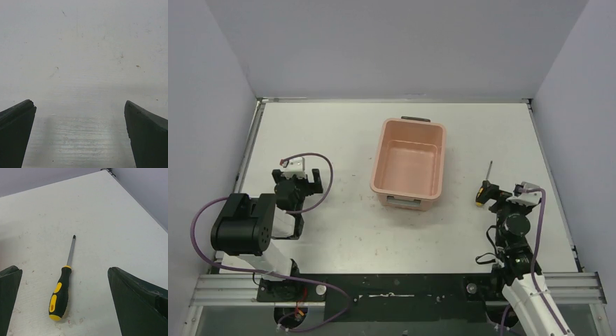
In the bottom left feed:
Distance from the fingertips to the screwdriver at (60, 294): 12 cm.
